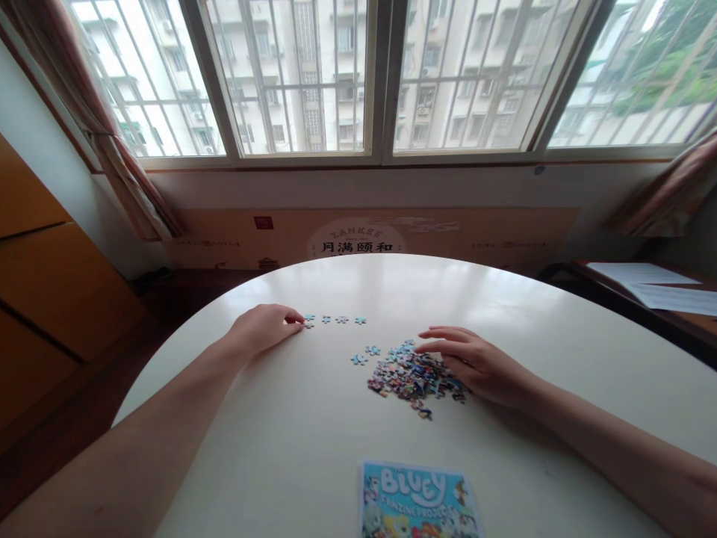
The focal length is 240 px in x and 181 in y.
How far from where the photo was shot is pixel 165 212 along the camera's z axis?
122.0 centimetres

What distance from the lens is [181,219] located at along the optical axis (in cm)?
133.2

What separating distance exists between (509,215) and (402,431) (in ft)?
4.99

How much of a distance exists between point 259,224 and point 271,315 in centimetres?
120.8

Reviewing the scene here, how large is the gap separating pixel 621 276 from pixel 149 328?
2.41 metres

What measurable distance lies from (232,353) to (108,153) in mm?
1436

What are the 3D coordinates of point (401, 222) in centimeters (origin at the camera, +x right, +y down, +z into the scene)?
(23.3, -34.5, 136.5)

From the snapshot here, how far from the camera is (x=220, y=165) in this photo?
3.873 ft

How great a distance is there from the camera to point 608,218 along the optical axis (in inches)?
52.37

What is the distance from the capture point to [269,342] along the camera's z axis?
0.32 meters

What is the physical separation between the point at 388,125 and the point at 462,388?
4.363 ft

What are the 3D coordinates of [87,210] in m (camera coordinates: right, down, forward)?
(-1.427, -0.410, 1.136)

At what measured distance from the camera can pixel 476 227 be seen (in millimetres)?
1422

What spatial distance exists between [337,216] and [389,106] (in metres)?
0.67

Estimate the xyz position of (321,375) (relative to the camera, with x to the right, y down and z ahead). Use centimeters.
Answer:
(-5.2, 19.6, 32.5)

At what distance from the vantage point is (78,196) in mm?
1099

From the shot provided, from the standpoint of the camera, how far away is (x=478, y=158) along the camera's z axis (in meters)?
1.25

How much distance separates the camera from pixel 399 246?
1493 millimetres
